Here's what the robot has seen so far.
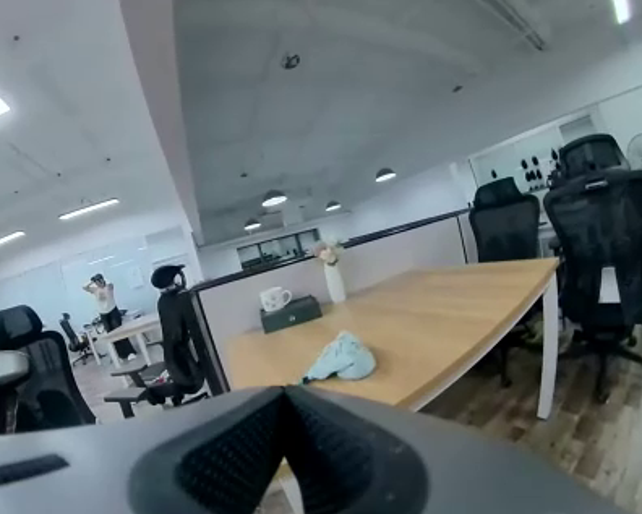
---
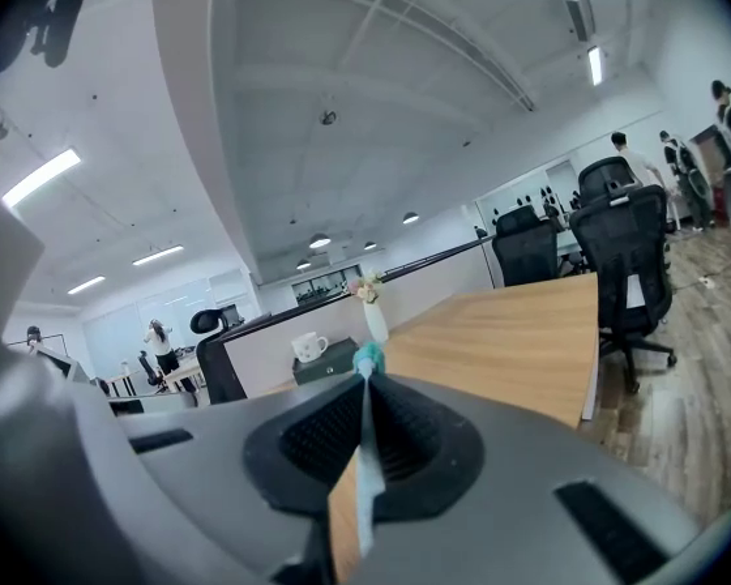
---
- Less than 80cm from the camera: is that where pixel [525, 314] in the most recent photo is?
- Yep
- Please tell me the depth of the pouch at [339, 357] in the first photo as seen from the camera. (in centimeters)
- The depth is 49cm.
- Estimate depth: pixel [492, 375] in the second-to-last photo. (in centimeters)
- That's 131cm.
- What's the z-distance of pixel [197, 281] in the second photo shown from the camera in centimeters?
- About 410cm.
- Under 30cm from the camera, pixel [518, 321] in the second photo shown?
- Nope
